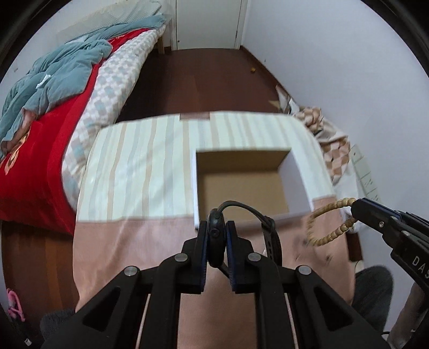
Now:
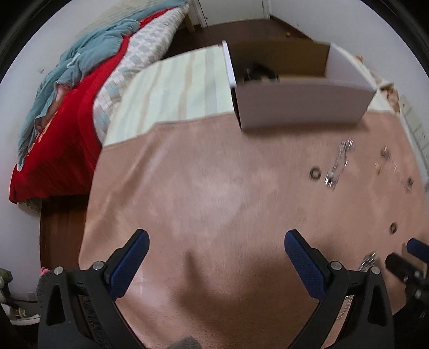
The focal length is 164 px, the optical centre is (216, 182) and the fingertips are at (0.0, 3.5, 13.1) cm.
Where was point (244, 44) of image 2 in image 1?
[208, 153]
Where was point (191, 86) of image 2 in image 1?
[151, 178]
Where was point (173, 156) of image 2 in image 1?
[142, 251]
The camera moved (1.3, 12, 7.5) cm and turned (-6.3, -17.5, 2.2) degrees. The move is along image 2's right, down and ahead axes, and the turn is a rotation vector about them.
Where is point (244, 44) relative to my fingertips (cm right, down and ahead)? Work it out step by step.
Same point in image 1: (208, 153)
Lens distortion: too large to triangulate
Depth ≈ 16.8 cm
Right of the camera ≈ 4.0 cm
Down from the camera ≈ -19.3 cm
Offset = (right, down, depth) - fingertips = (4.0, -19.3, 16.8) - (0.0, 3.5, 13.1) = (4.0, -22.8, 3.7) cm
Is that point where the fingertips would close? no
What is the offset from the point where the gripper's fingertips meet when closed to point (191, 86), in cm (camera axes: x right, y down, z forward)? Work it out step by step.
Same point in image 1: (151, 178)
Lens distortion: too large to triangulate
Depth ≈ 24.1 cm
Right of the camera ≈ -4.1 cm
Down from the camera ≈ -16.1 cm
Offset = (right, down, depth) - fingertips = (-4.1, -16.1, 24.1) - (0.0, 3.5, 13.1) = (-4.1, -19.6, 11.0) cm
Is that point where the fingertips would close? no
